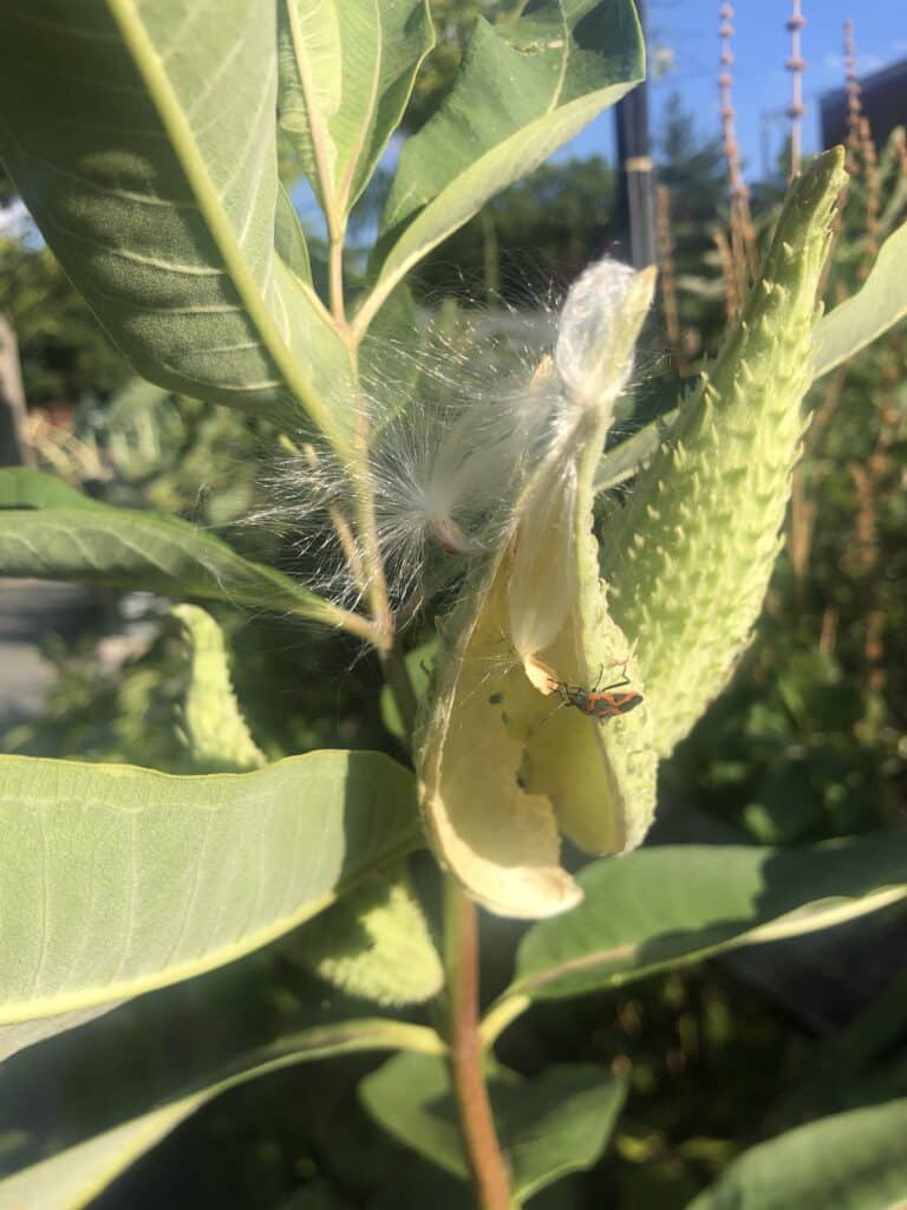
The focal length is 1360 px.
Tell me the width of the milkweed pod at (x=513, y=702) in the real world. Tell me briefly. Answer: Somewhere near 3 cm.
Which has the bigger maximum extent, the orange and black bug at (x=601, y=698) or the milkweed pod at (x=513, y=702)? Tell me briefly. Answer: In real life, the milkweed pod.
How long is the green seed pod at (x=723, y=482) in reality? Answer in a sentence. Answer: It comes to about 9 cm.
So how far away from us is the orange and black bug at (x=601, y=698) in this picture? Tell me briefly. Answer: Close to 18 cm.
